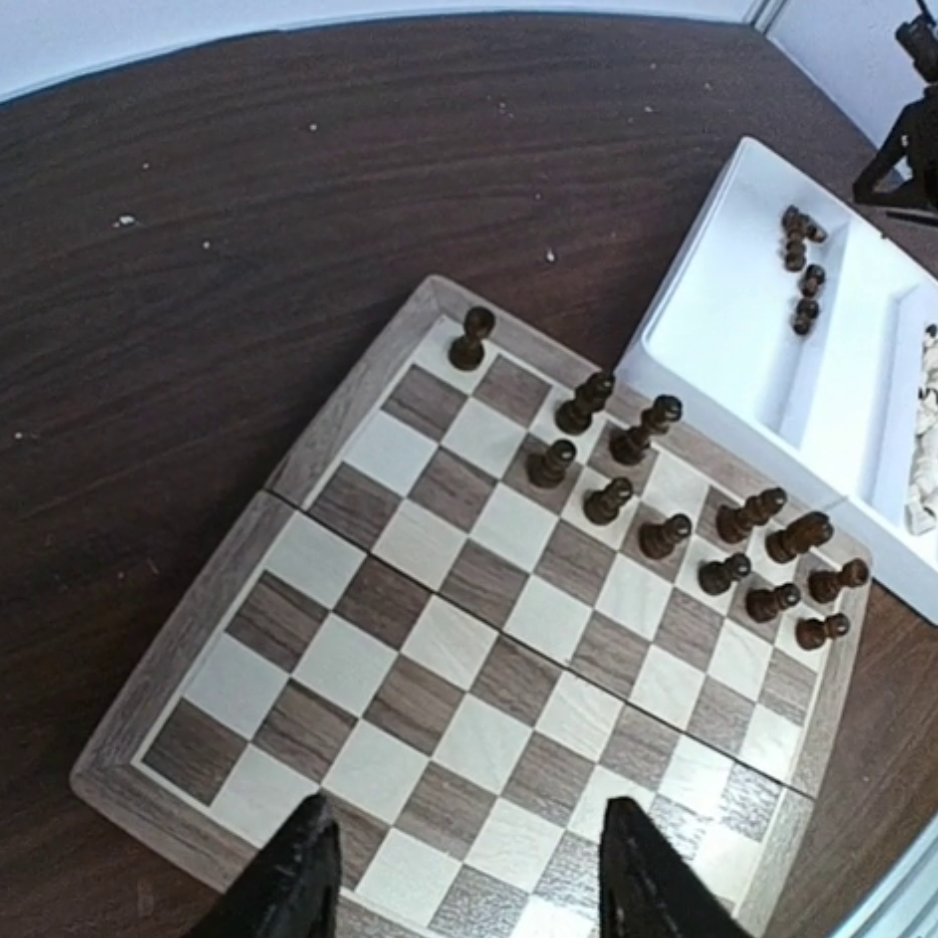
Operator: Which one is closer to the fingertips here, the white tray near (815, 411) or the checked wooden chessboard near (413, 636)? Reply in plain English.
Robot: It would be the checked wooden chessboard.
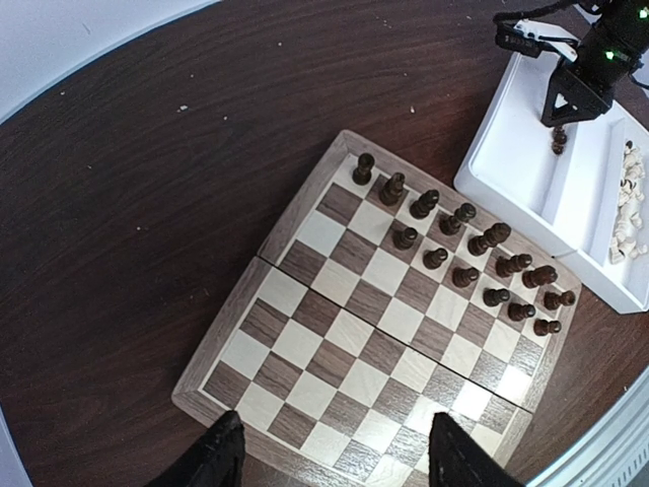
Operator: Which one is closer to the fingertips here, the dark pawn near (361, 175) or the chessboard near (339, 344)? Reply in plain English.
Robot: It would be the chessboard.
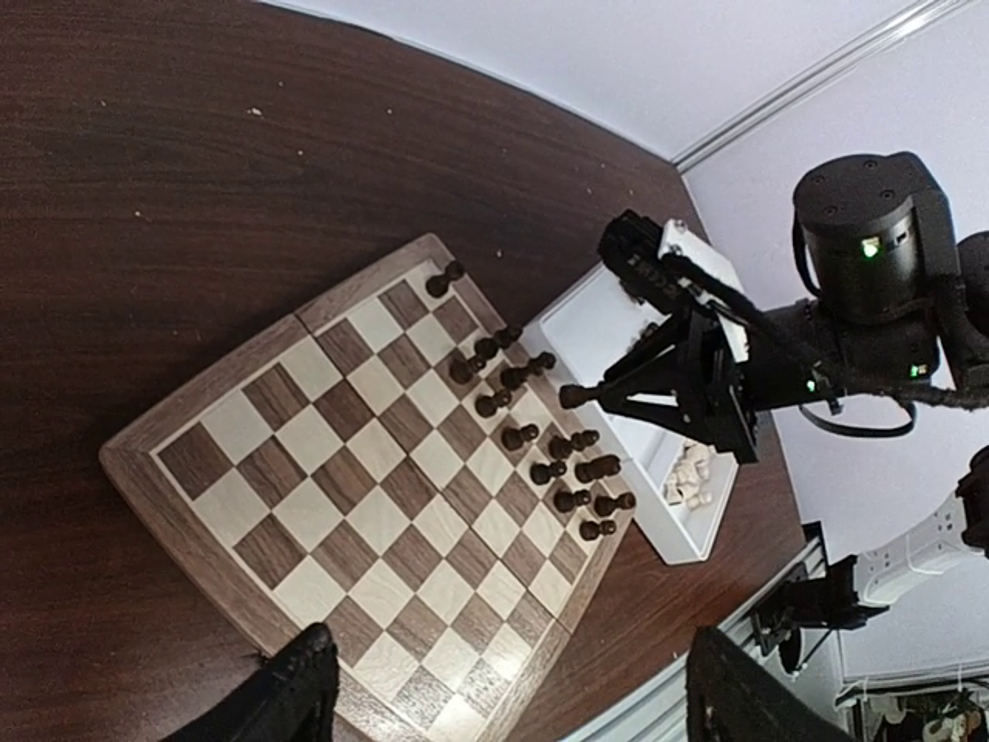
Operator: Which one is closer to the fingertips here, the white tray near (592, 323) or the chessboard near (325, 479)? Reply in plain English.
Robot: It would be the chessboard.
